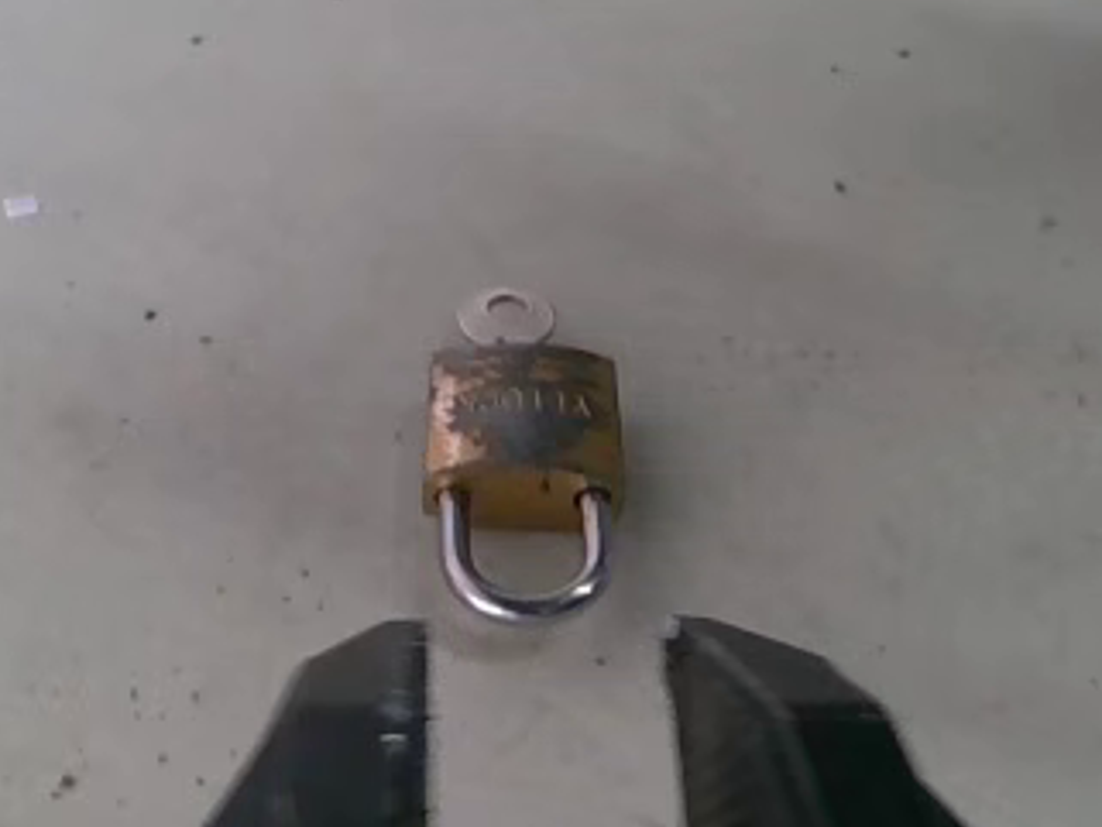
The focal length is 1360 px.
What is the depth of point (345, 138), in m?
0.216
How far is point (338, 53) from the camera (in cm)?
23.3
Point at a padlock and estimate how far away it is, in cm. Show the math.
Location: (523, 416)
Endpoints: (427, 480), (623, 480)
Apparent size = 623 - 427 = 196 px
Real size ≈ 2.3 cm
Distance from the camera = focal length * real size / apparent size = 1360 * 2.3 / 196 = 16.0 cm
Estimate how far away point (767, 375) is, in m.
0.183
